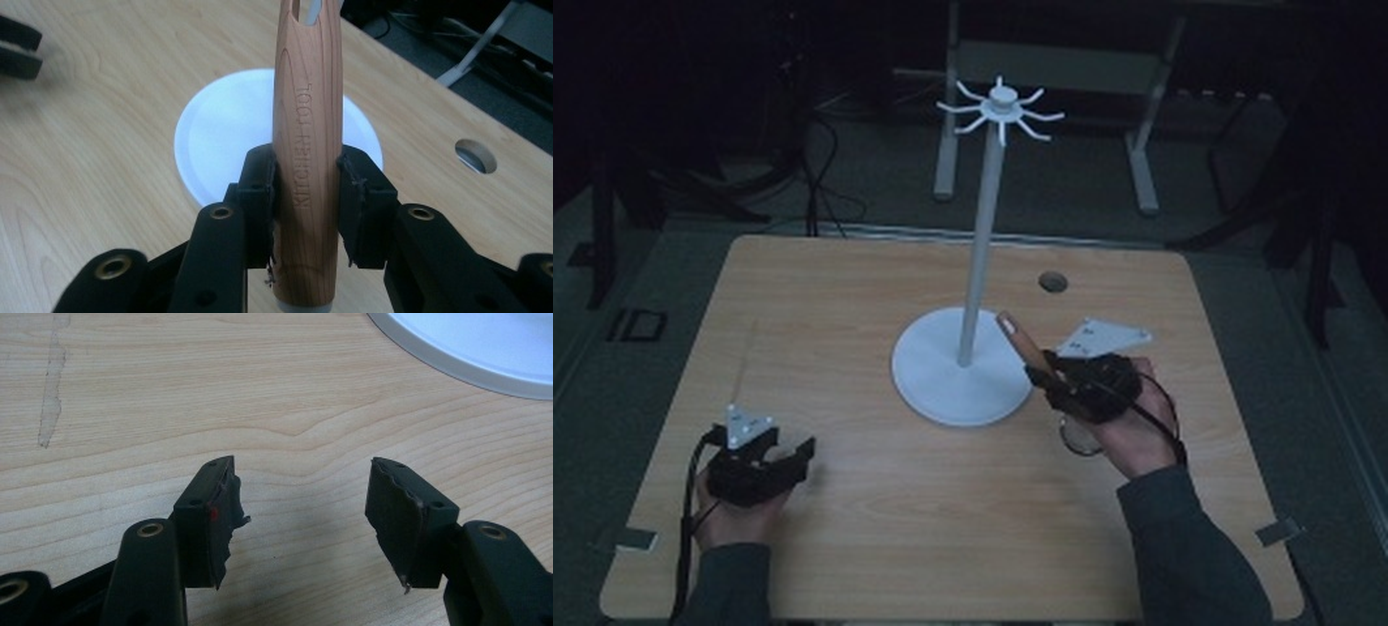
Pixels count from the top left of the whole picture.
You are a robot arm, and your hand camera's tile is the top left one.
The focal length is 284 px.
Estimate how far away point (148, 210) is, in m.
0.235
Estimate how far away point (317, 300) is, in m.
0.097
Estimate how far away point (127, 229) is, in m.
0.224
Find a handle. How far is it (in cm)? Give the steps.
Pixel: (308, 162)
Edge pixels: (275, 155), (339, 155)
Apparent size = 339 - 275 = 64 px
Actual size: about 2.1 cm
Distance from the camera = focal length * actual size / apparent size = 284 * 2.1 / 64 = 9.3 cm
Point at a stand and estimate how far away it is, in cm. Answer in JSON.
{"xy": [215, 130], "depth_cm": 27.8}
